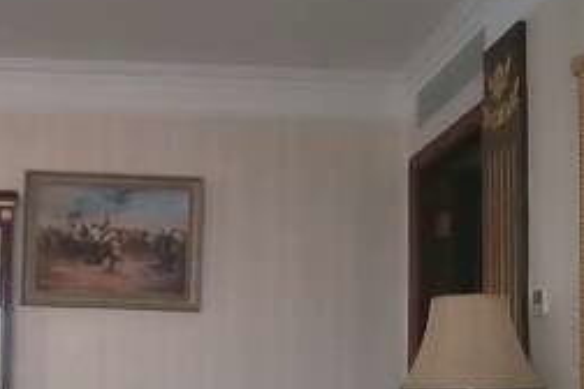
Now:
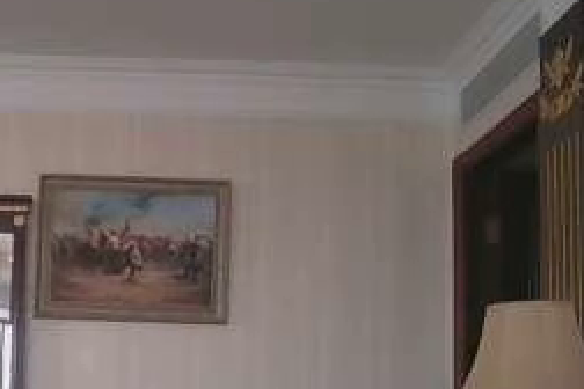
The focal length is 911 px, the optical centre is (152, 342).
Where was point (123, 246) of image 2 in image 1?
[104, 238]
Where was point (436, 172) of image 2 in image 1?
[394, 170]
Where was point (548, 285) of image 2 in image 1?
[488, 278]
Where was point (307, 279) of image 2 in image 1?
[273, 269]
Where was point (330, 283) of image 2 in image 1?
[295, 273]
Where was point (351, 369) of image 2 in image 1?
[314, 352]
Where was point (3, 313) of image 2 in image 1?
out of view
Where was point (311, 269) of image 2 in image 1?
[278, 260]
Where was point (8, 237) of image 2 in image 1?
out of view
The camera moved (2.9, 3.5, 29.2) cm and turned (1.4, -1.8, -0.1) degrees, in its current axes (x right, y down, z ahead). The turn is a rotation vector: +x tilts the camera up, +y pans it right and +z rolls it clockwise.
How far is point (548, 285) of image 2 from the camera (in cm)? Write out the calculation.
Match in image 1: (488, 278)
Lens distortion: small
With the camera's turn undone = (488, 278) rotated by (-1.4, 1.8, 0.1) degrees = (520, 300)
Parallax in x = 520 − 548 = -28 px
Pixels from centre = 520 − 152 = 368 px
Depth = (focal length × move right − pixels from centre × move ahead) / parallax = (911 × 2.9 − 368 × 29.2) / (-28) = (2641.9 − 10745.6) / (-28) = -8103.7 / (-28) = 289.4 cm
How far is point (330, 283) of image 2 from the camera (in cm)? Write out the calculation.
Match in image 1: (295, 273)
Lens distortion: small
With the camera's turn undone = (295, 273) rotated by (-1.4, 1.8, 0.1) degrees = (324, 295)
Parallax in y = 295 − 283 = 12 px
Pixels from centre = 295 − 342 = -47 px
Depth = (focal length × move down − pixels from centre × move ahead) / parallax = (911 × 3.5 − (-47) × 29.2) / 12 = (3188.5 − (-1372.4)) / 12 = 4560.9 / 12 = 380.1 cm
